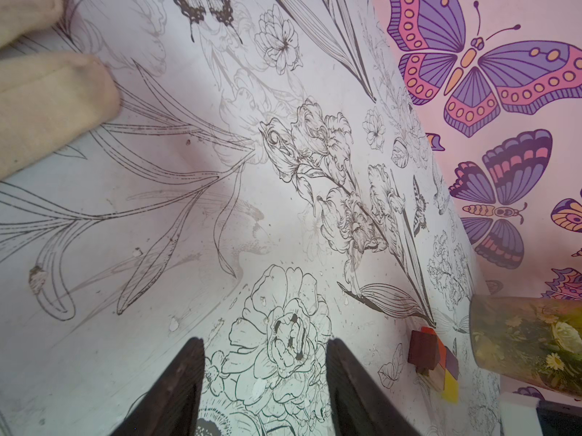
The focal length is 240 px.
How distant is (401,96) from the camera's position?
429mm

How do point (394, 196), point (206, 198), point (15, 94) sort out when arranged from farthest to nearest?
point (394, 196), point (206, 198), point (15, 94)

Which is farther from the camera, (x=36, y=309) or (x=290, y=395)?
(x=290, y=395)

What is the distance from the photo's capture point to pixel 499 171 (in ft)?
1.740

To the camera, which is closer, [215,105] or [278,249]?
[215,105]

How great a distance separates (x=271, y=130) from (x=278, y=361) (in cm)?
17.4

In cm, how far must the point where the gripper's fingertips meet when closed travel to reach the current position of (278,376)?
11.1

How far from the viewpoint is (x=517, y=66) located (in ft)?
1.331

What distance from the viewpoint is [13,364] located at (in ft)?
0.295

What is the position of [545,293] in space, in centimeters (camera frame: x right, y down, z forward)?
(65.9, 18.4, 71.1)

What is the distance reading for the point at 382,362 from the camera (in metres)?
0.296

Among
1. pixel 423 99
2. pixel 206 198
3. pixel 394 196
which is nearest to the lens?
pixel 206 198

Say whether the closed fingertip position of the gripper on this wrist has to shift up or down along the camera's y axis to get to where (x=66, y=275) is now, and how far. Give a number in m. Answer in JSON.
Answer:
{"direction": "up", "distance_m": 0.024}

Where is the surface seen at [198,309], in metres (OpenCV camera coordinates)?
(-0.058, 0.053, 0.147)

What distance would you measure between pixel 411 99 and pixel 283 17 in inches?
13.80

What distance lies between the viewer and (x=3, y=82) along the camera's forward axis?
0.287ft

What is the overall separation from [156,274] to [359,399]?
116 millimetres

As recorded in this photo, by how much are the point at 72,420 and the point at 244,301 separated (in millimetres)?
100

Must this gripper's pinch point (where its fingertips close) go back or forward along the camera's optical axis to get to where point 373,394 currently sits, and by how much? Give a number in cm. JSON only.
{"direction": "back", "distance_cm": 2.8}

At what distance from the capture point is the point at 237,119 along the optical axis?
0.599 ft

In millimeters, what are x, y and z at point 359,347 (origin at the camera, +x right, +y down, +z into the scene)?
(70, 127, 266)

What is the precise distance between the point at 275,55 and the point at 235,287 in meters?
0.193

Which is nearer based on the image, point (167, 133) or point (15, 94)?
point (15, 94)

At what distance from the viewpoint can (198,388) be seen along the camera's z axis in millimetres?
86

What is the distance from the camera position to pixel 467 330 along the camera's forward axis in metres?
0.549

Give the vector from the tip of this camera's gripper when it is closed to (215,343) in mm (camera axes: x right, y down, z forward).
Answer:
(-39, 26, 58)

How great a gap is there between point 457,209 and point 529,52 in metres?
0.319
